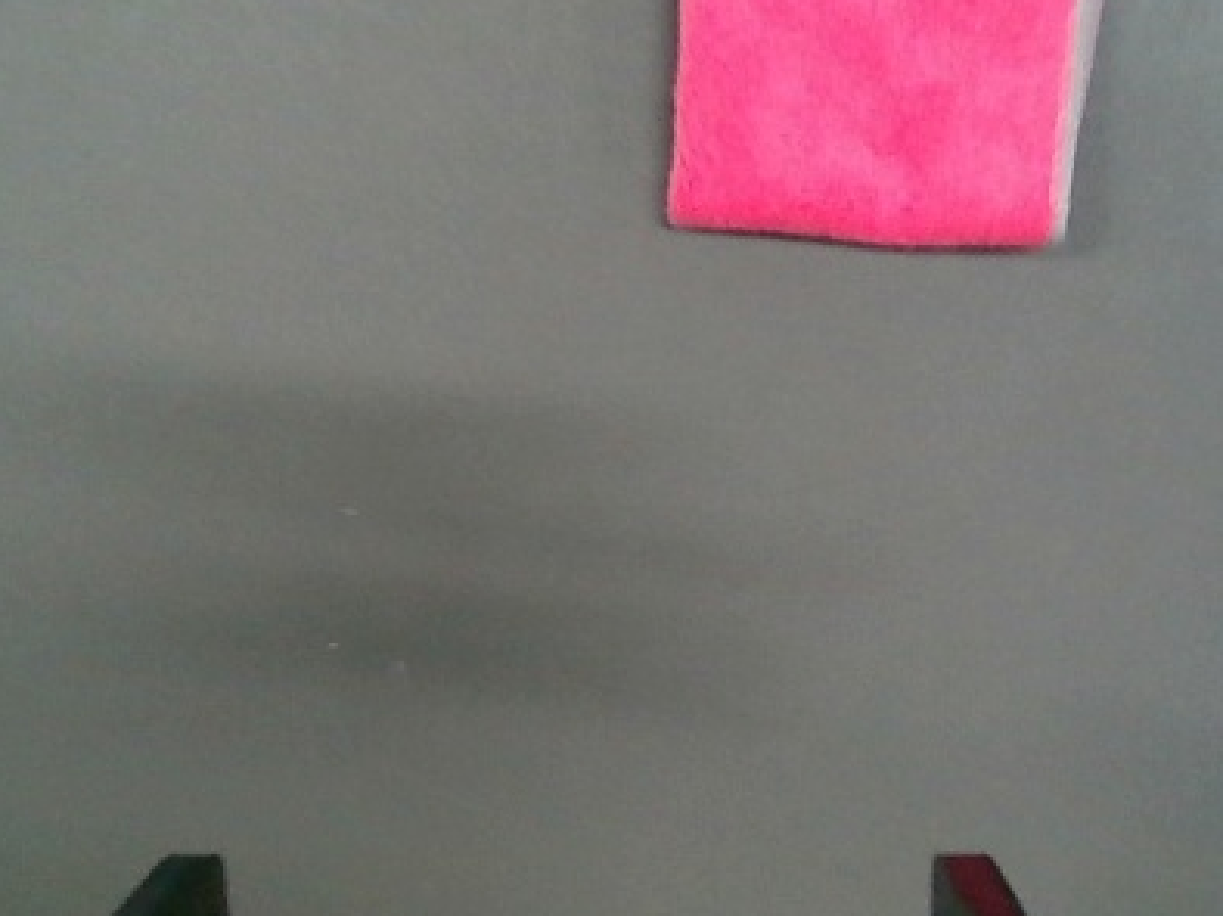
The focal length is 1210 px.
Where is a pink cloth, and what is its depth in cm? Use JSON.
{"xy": [892, 1], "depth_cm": 35.3}
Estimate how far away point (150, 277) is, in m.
0.42
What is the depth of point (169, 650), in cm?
45.8
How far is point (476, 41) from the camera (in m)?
0.39
